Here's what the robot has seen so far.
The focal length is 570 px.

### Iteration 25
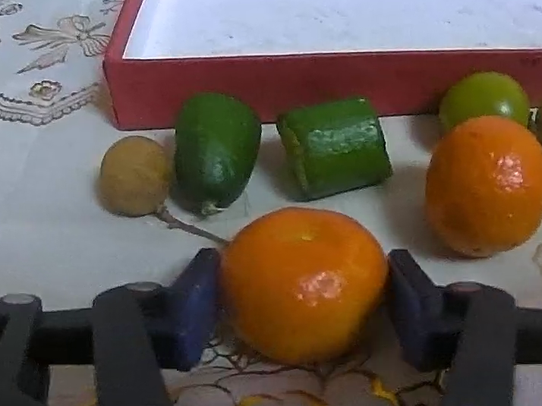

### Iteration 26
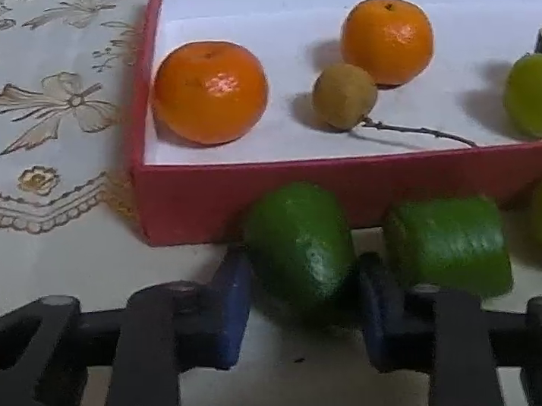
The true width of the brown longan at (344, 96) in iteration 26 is 2.6 centimeters.
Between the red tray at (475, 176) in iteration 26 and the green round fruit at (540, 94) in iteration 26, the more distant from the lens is the green round fruit.
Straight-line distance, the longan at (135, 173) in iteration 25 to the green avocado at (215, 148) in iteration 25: 2.9 centimeters.
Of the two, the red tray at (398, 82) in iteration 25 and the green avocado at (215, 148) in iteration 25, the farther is the red tray.
